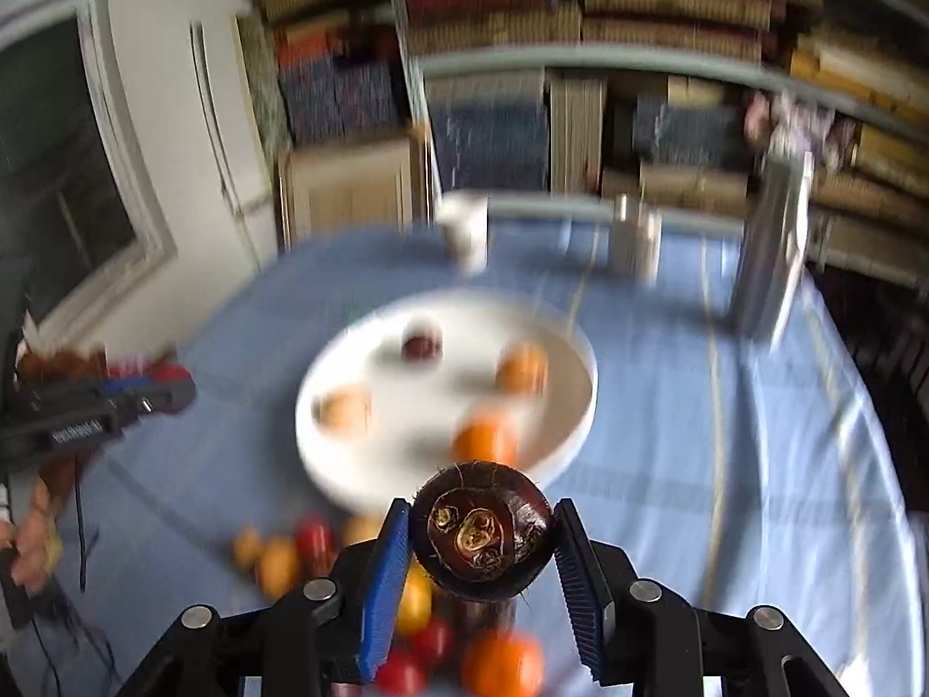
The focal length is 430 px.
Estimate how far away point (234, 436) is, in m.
0.381
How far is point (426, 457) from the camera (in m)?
0.330
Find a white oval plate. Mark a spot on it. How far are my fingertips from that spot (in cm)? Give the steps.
Where the fingertips would meet: pixel (488, 520), depth: about 12.9 cm
White oval plate: pixel (418, 401), depth: about 37.6 cm
Forward = object depth - fingertip depth = 37.6 - 12.9 = 24.7 cm
Right of the fingertips: about -6.0 cm
Down from the fingertips: about -3.8 cm
Distance = sqrt(forward^2 + right^2 + down^2) = sqrt(24.7^2 + (-6.0)^2 + (-3.8)^2) = 25.7 cm
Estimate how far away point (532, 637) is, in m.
0.232
